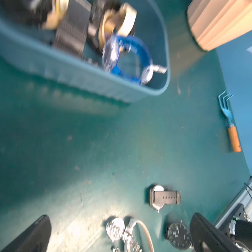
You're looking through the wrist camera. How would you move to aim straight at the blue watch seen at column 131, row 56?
2.0 centimetres right / 9.0 centimetres up
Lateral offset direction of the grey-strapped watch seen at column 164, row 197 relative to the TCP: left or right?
right
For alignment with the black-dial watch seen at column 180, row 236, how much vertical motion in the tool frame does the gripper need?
16.8 centimetres down
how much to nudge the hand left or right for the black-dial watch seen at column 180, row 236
10.3 centimetres right
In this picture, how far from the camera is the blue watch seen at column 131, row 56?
approximately 27.1 centimetres
